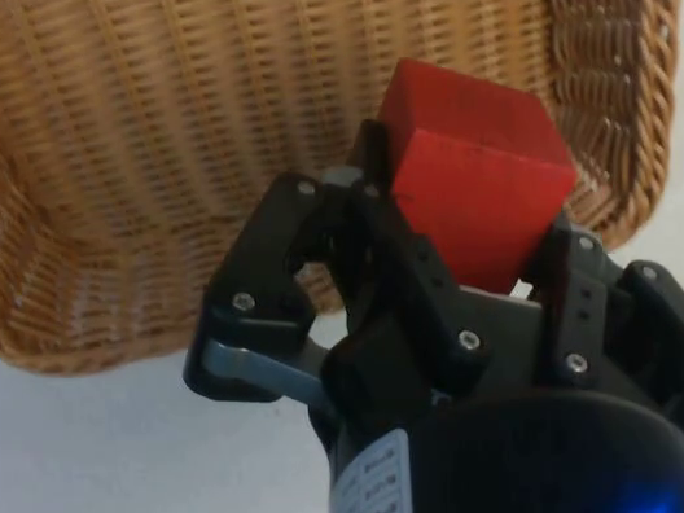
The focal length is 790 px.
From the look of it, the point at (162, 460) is 46.1cm from the camera.
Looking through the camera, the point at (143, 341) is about 34.0cm away.
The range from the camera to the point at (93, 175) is 34.2cm.
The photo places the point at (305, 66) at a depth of 32.9cm.
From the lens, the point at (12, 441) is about 43.7cm away.
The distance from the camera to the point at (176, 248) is 36.1cm.
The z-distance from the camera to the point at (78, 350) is 34.1cm.
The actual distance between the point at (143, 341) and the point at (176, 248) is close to 4.7cm.
